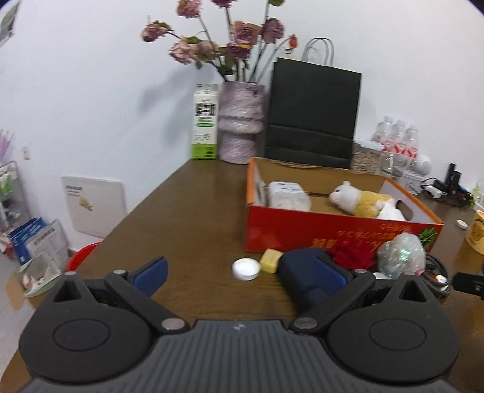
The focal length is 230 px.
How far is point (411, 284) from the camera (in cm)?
7.2
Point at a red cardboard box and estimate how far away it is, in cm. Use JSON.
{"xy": [281, 229], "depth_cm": 27.6}
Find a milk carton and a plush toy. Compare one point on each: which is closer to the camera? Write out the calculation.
Milk carton: at (204, 144), depth ≈ 66.4 cm
Plush toy: at (357, 202), depth ≈ 38.1 cm
Depths: 38.1 < 66.4
Answer: plush toy
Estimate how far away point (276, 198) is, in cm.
37.3
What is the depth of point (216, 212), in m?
0.395
